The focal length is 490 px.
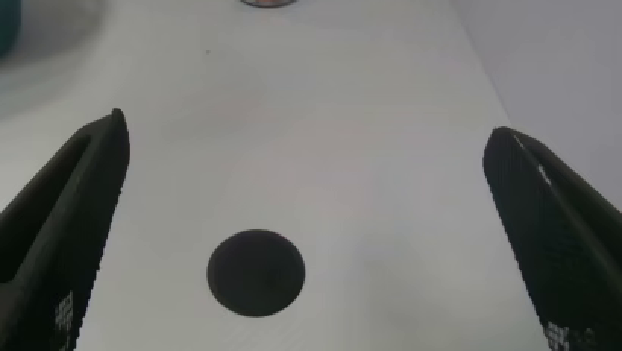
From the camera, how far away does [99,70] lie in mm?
414

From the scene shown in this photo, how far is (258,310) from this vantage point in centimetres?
28.1

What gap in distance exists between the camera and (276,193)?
33.7 centimetres

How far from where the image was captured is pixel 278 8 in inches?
19.50

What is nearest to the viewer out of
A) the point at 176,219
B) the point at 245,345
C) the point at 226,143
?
the point at 245,345

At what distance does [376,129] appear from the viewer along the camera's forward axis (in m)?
0.386

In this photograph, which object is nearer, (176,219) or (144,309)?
(144,309)

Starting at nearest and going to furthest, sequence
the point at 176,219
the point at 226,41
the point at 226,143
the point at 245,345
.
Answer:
1. the point at 245,345
2. the point at 176,219
3. the point at 226,143
4. the point at 226,41

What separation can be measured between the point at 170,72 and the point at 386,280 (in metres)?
0.254

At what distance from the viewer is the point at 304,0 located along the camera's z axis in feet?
1.664

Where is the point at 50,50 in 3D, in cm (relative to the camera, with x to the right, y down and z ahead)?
(-24.0, -11.4, 42.8)

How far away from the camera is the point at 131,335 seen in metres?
0.264

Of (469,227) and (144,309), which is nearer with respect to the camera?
(144,309)

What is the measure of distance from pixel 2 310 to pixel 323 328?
0.224m

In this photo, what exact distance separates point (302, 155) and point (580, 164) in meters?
0.179

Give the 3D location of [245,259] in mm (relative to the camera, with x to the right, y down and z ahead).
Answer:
(-41, 51, 301)

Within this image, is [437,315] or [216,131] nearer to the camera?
[437,315]

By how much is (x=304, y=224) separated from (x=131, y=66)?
222 mm

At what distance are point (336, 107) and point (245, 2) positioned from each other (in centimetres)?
18.0

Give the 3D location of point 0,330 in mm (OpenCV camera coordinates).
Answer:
(-44, 22, 66)

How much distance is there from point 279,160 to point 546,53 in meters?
0.202

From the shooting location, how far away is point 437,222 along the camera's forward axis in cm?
33.1

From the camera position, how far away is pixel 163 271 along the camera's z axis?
0.291 m
